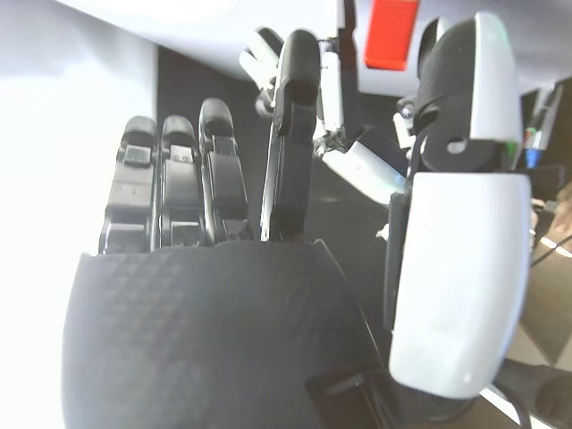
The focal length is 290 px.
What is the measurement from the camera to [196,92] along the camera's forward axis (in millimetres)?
571

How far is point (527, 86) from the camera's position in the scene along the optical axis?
15.24 inches

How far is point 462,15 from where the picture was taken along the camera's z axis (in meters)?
0.242
